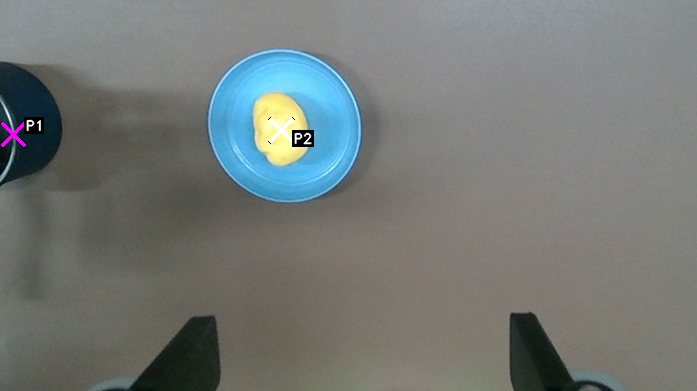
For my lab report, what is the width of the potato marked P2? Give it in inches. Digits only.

2.6

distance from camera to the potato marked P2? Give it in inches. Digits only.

23.5

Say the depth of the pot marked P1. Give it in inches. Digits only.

22.8

